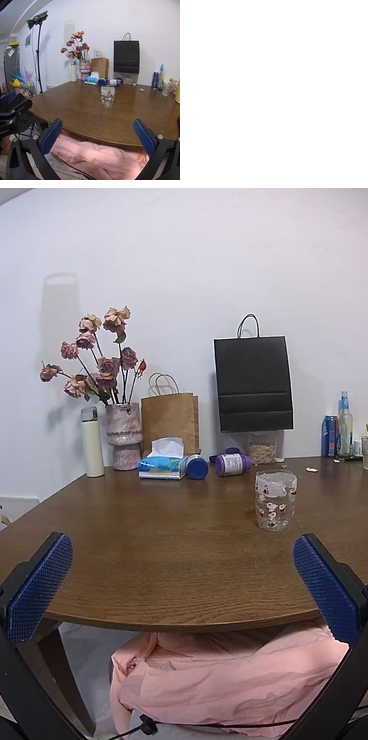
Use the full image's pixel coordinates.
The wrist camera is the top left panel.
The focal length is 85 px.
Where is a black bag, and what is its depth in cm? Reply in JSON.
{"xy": [126, 57], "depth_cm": 71.1}
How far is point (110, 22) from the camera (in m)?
0.712
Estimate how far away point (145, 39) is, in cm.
66.3
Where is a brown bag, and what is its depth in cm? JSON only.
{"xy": [100, 66], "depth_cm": 87.9}
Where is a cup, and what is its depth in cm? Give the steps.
Pixel: (107, 96)
Edges: (107, 107), (107, 85)
Size in the image = 107 - 85 = 22 px
Real size: about 10.4 cm
Depth = focal length * real size / size in the image = 85 * 10.4 / 22 = 40.2 cm
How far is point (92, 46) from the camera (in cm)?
89.3
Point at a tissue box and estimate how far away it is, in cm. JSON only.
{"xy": [91, 81], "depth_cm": 78.2}
